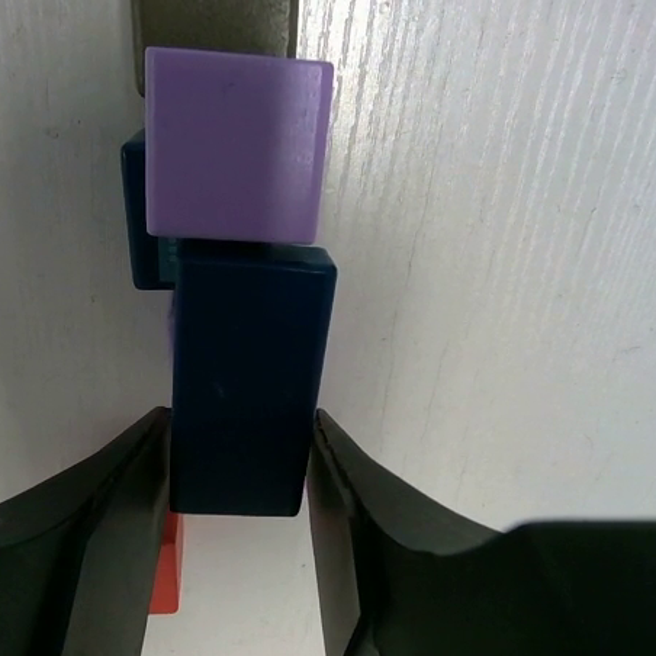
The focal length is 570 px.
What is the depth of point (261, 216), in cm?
9.8
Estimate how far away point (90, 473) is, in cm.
9.7
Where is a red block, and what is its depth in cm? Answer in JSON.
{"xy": [167, 587], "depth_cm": 15.9}
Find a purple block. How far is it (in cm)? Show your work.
Position in the image: (235, 119)
Edge pixels: (228, 239), (240, 55)
Apparent size = sqrt((240 - 228)**2 + (239 - 55)**2) = 184 px
Physical size ~ 2.9 cm
Depth = focal length * physical size / apparent size = 570 * 2.9 / 184 = 9.0 cm
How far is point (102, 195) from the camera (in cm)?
13.8
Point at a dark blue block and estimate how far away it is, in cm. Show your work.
Position in the image: (254, 304)
Edge pixels: (174, 376), (318, 382)
Apparent size = sqrt((318 - 174)**2 + (382 - 376)**2) = 144 px
Physical size ~ 2.9 cm
Depth = focal length * physical size / apparent size = 570 * 2.9 / 144 = 11.5 cm
